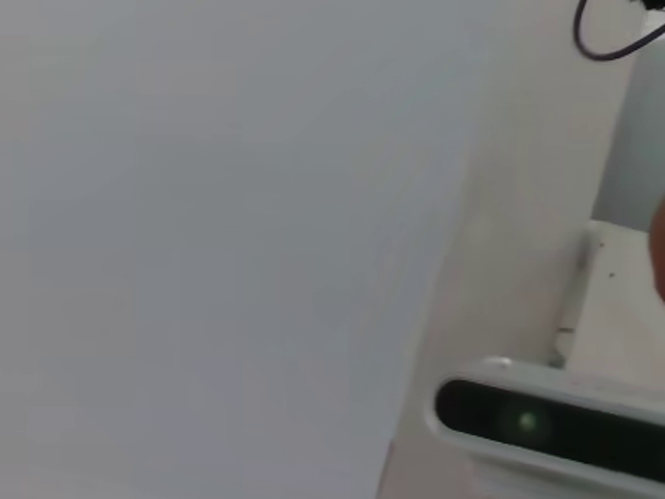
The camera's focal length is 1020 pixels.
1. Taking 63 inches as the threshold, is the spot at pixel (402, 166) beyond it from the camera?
No
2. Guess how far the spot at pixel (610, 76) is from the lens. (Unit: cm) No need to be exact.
It's about 164 centimetres away.
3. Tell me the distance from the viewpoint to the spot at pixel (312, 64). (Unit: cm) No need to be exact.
The spot at pixel (312, 64) sits about 66 centimetres away.
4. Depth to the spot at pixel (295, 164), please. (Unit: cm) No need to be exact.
About 66 centimetres from the camera.
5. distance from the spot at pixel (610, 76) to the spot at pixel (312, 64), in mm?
I get 1096 millimetres.
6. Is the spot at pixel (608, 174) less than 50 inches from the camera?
No
